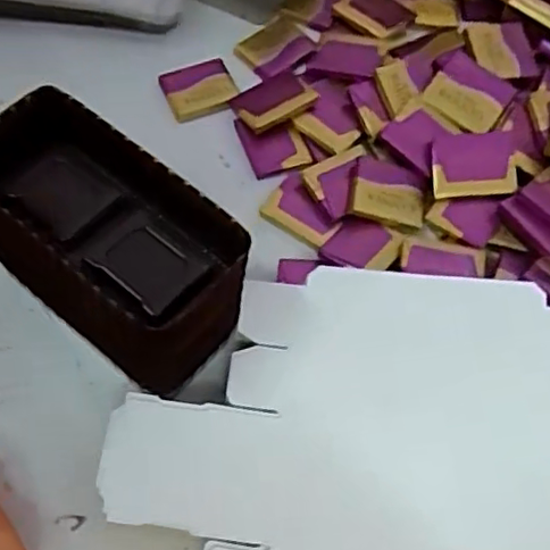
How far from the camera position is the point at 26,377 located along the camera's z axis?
31.7 cm

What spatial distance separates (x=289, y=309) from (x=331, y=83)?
15.6cm

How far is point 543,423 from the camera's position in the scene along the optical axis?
0.30m

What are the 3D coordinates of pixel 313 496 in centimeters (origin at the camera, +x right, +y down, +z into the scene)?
(1.5, 9.1, 28.4)

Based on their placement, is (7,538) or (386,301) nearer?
(7,538)

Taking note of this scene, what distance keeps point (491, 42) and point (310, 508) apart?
280mm

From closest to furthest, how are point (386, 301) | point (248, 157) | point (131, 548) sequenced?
point (131, 548) → point (386, 301) → point (248, 157)

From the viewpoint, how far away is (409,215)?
1.222 feet

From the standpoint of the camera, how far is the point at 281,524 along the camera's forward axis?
0.28 m

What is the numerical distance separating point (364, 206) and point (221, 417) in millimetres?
138

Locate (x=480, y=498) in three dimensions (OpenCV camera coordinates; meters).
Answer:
(0.082, 0.090, 0.288)

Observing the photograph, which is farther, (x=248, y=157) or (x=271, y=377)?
(x=248, y=157)

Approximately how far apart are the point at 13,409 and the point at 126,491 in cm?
7.6

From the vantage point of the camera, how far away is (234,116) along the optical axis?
400mm

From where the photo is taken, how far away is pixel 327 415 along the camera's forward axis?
0.30 m

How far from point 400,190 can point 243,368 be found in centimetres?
13.2

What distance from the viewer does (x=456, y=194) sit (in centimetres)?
37.2

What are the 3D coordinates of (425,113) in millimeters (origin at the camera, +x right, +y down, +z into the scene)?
(76, -83, 384)

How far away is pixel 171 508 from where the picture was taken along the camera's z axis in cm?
27.3

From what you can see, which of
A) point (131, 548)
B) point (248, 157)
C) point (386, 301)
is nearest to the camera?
point (131, 548)

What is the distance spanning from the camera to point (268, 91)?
1.324ft

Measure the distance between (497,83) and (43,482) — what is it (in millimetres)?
306
